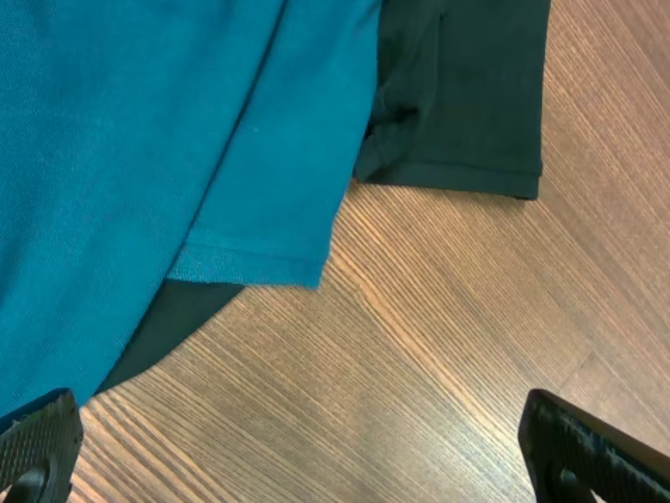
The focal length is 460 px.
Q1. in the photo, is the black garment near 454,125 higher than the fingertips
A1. yes

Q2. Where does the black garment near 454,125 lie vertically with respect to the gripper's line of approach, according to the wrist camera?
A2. 2.2 centimeters up

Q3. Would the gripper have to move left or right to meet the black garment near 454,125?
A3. right

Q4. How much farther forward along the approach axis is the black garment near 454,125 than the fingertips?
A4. approx. 19.7 centimeters

